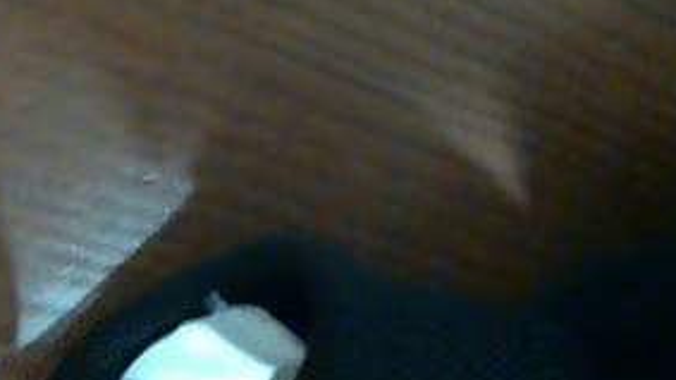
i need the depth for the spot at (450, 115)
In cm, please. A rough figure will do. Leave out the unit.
11
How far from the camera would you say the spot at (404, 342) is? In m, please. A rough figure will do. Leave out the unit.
0.09
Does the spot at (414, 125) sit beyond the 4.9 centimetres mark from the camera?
Yes
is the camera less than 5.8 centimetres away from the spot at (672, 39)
No
